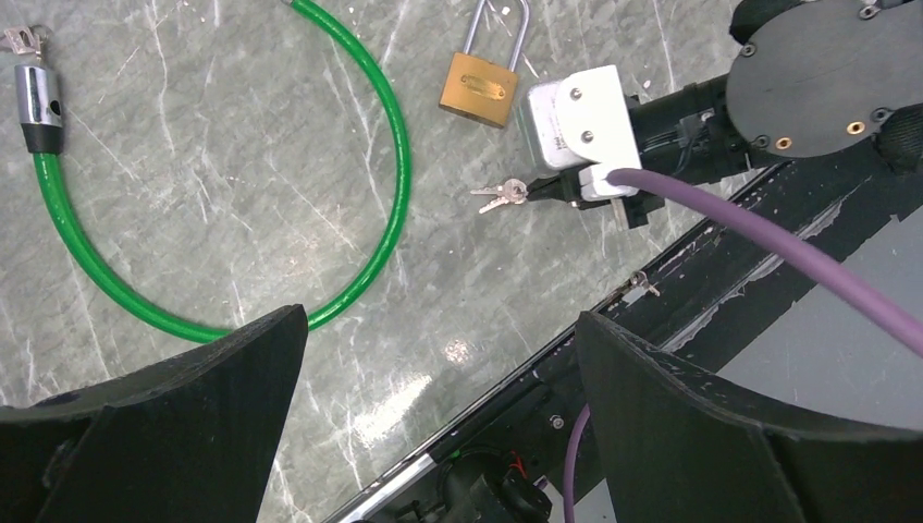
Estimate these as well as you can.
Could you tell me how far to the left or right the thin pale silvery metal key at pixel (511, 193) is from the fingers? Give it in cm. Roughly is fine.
Right 5 cm

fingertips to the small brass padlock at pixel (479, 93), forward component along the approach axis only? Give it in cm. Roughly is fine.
27 cm

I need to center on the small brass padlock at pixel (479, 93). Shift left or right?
Right

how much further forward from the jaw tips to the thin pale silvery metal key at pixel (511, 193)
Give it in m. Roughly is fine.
0.22 m

